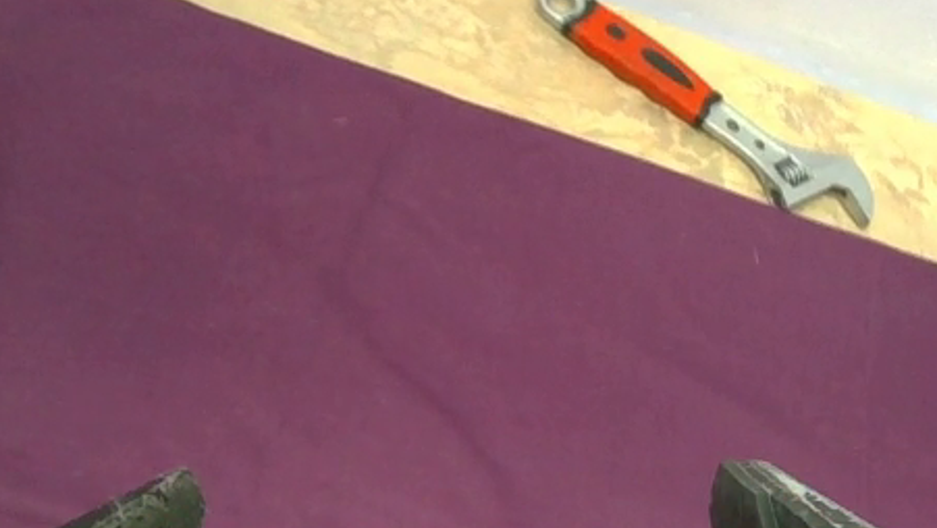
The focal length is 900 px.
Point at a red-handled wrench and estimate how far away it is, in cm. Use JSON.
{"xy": [800, 175], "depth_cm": 56.1}
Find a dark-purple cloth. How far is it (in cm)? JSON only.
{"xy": [158, 248], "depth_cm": 45.5}
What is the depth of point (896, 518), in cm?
49.3
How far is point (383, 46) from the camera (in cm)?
53.9
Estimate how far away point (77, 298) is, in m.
0.435
